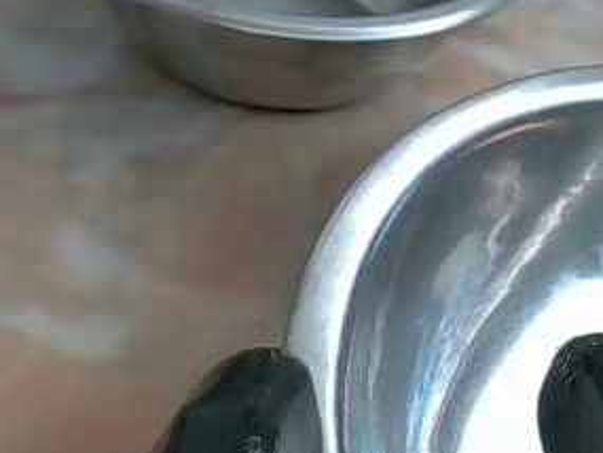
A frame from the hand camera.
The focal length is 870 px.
Which is the more faraway one, the point at (233, 327) or the point at (193, 83)? the point at (193, 83)
Which would the camera see as farther away: the point at (87, 405) or the point at (221, 223)? the point at (221, 223)
distance camera the point at (591, 424)
[cm] 8.5 centimetres
depth of the point at (451, 443)
[cm] 14.7 centimetres
the depth at the point at (561, 142), in cm? 15.4 centimetres
From the point at (451, 443), how far is the point at (591, 424), in cm? 6.5 centimetres
